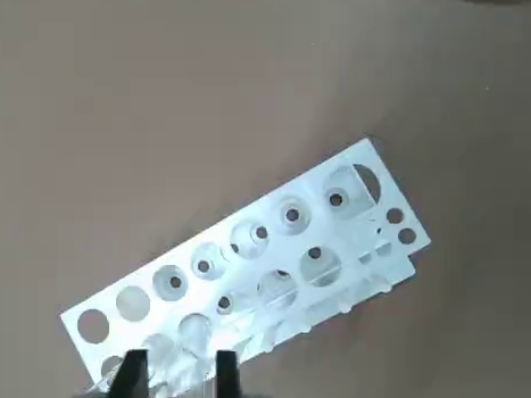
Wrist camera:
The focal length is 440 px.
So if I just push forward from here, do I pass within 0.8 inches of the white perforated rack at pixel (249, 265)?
Nope.
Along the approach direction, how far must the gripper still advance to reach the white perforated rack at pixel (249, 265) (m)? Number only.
0.107
